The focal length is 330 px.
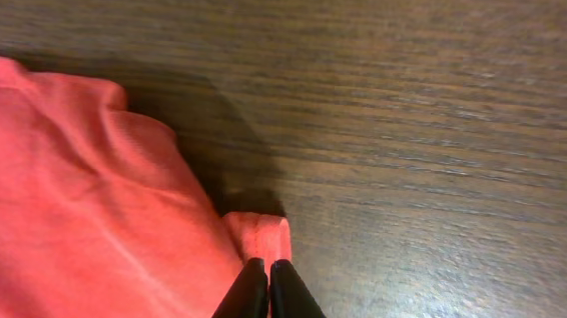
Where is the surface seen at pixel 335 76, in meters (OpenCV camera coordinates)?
(0.018, -0.029, 0.115)

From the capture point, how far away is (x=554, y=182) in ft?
0.371

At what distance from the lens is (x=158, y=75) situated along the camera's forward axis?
4.81 inches

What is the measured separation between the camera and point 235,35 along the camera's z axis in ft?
0.383

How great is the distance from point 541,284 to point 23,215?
8.01 inches

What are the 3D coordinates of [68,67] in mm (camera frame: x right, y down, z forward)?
(-87, -37, 126)

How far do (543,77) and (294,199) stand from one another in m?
0.092

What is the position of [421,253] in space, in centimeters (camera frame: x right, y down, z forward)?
(5.0, 3.5, 12.1)

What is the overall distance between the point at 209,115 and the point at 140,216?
4.5 cm

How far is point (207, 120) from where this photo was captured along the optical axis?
0.123 meters

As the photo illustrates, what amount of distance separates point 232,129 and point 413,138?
2.56 inches

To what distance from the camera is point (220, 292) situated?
4.49 inches

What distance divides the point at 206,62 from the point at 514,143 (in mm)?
111

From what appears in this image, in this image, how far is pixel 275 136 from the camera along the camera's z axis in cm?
12.1

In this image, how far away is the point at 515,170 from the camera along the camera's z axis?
114mm

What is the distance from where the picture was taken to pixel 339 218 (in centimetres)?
12.3

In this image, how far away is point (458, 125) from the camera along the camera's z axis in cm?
11.4

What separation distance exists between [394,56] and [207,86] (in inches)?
2.64
